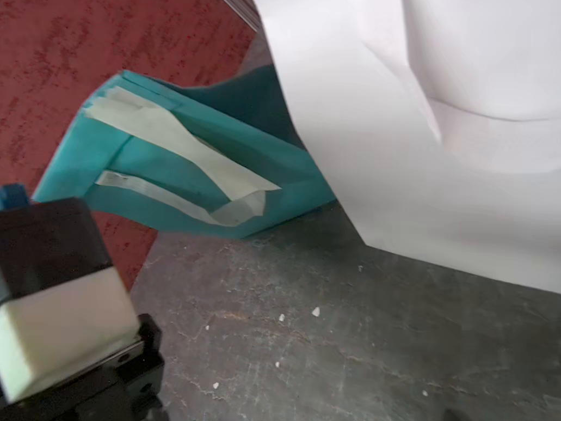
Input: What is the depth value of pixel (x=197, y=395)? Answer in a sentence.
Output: From the viewpoint of this photo, pixel (x=197, y=395) is 43.4 centimeters away.
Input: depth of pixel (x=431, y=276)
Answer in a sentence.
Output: Pixel (x=431, y=276) lies at roughly 27.4 centimeters from the camera.
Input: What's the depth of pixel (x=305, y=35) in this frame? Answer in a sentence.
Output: By my estimate, pixel (x=305, y=35) is 18.9 centimeters from the camera.
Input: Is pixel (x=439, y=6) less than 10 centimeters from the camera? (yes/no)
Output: no
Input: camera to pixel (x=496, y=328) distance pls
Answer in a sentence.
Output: In camera coordinates, pixel (x=496, y=328) has a depth of 22.5 centimeters.
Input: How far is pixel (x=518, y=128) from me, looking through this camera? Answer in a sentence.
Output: Measured from the camera, pixel (x=518, y=128) is 14.8 centimeters away.
